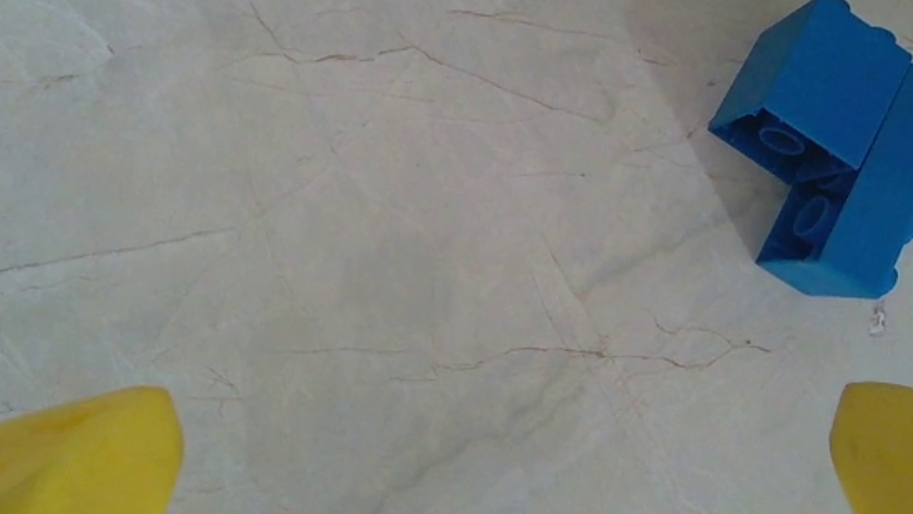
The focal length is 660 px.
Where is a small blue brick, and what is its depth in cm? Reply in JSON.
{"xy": [805, 103], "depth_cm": 17.1}
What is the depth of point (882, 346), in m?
0.198
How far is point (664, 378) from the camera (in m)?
0.186
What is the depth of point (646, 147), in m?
0.196
